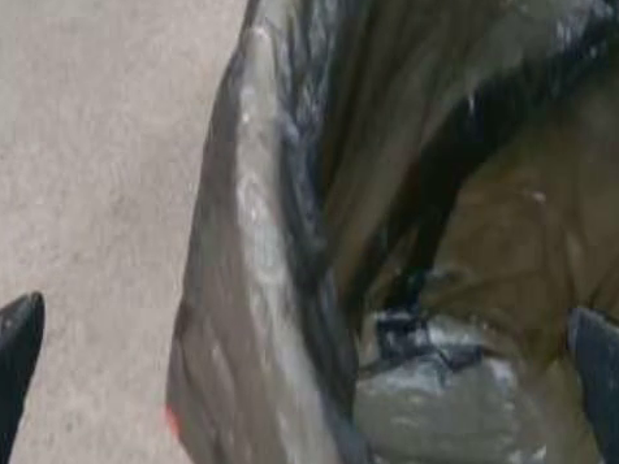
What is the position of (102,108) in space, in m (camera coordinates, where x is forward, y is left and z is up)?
(0.456, 0.151, 0.067)

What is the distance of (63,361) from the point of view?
37.2cm

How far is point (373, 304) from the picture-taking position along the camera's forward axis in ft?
1.275

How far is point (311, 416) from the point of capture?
112mm

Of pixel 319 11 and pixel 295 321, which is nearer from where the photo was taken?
pixel 295 321

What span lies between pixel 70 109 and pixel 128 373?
164 mm

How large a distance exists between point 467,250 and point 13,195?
29.5 centimetres

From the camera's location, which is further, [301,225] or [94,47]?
[94,47]

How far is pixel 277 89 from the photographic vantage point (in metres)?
0.143

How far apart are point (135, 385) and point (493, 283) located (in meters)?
0.215

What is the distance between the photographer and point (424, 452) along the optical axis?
39.2 cm

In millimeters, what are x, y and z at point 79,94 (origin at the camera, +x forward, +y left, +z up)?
(457, 168, 75)

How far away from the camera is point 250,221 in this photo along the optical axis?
0.419 feet

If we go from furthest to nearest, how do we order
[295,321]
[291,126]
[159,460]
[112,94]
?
[112,94], [159,460], [291,126], [295,321]

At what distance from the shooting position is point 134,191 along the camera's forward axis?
1.418 feet

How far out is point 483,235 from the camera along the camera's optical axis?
1.172 ft

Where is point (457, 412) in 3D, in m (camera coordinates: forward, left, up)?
(0.405, -0.092, -0.086)

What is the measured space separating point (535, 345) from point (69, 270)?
0.292 m

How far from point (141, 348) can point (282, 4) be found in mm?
268

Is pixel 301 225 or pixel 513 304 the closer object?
pixel 301 225

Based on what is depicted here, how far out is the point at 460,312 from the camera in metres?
0.397

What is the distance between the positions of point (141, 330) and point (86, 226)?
71 millimetres

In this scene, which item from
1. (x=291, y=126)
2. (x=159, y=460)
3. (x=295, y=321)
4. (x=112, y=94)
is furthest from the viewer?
(x=112, y=94)
